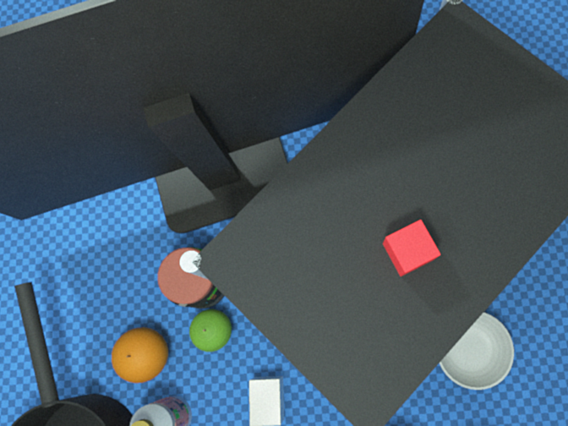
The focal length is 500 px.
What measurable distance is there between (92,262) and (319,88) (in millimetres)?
472

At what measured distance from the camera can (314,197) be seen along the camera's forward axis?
1.657 ft

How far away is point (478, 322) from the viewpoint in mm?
741

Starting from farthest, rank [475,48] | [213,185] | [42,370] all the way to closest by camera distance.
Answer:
[213,185]
[42,370]
[475,48]

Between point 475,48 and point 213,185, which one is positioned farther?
point 213,185

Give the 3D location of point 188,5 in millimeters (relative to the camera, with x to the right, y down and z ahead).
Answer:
(-84, -182, 447)

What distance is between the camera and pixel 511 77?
510 mm

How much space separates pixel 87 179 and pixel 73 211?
168 millimetres

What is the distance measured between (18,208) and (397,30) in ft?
1.91

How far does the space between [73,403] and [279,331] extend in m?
0.39

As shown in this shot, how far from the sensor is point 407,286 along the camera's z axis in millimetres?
475

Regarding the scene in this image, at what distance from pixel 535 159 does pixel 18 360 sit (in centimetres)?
80.2

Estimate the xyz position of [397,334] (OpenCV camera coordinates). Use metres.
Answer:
(0.107, 0.114, 0.466)

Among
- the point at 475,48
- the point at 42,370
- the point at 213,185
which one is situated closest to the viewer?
the point at 475,48

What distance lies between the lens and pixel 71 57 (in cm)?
46.9

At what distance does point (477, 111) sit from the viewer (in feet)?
1.66

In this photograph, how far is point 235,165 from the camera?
82.2cm

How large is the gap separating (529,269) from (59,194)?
71.5 cm

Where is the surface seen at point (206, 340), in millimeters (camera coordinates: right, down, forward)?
(-112, 185, 739)

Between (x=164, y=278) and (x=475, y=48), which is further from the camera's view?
(x=164, y=278)

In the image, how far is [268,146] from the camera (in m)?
0.84

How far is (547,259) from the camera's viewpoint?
762 mm
